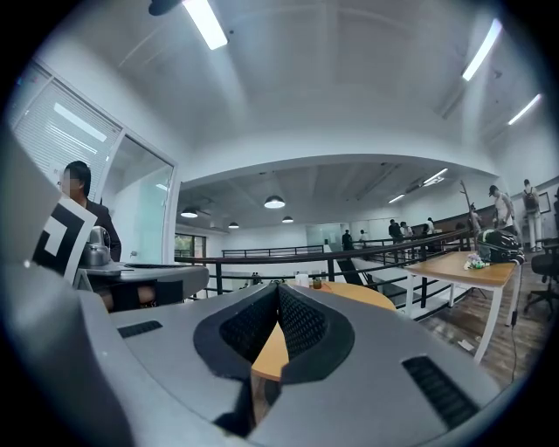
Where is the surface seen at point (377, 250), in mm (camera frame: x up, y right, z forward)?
(-316, 1074, 1235)

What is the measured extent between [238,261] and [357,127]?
2415 millimetres

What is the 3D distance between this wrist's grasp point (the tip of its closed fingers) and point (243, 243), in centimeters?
720.9

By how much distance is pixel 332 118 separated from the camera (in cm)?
159.8

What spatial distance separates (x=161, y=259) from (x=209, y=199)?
14.783ft

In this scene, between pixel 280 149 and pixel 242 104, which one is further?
pixel 242 104

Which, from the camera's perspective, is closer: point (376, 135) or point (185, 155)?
point (376, 135)

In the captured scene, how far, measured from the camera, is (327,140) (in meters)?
1.51

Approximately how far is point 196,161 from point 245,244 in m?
5.57

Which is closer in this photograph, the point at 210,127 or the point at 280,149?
the point at 280,149

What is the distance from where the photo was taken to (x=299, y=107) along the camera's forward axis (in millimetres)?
1743

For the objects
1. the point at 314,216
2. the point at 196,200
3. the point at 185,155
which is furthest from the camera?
the point at 314,216

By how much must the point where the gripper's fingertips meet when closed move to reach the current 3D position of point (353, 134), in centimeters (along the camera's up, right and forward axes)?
(123.1, 101.3, 136.9)

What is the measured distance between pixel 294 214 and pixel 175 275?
6.30 m

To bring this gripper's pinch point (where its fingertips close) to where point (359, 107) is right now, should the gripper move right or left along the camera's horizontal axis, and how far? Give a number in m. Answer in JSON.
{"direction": "right", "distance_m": 1.322}

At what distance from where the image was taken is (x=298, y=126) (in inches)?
65.09

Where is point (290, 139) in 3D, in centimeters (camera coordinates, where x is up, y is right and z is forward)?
(110.7, 14.8, 161.4)

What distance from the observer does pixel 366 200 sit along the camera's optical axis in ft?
18.69

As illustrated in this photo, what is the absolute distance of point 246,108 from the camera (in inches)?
75.87

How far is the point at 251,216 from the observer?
21.934 ft

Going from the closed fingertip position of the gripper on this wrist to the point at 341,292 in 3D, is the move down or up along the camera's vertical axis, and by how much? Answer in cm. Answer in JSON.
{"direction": "down", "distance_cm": 44.4}

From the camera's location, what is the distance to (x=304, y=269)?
6479 mm

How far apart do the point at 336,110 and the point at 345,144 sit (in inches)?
30.51

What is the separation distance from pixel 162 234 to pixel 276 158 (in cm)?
179.8

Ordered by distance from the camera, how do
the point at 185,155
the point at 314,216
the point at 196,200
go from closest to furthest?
the point at 185,155 < the point at 196,200 < the point at 314,216

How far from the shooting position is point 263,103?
189.0cm

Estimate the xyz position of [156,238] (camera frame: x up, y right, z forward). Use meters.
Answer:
(-0.240, -1.674, 1.415)
